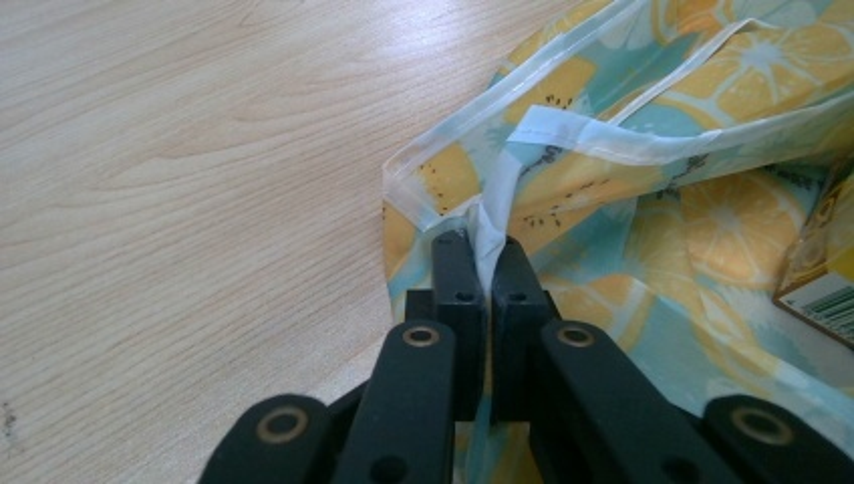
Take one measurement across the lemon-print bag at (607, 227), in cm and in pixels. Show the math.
Real span: about 12.2 cm
Edge pixels: (385, 227), (800, 227)
Span in pixels = 800 - 385 = 415 px
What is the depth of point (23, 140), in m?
0.16
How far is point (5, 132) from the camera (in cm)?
16.4
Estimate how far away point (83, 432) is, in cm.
11.4
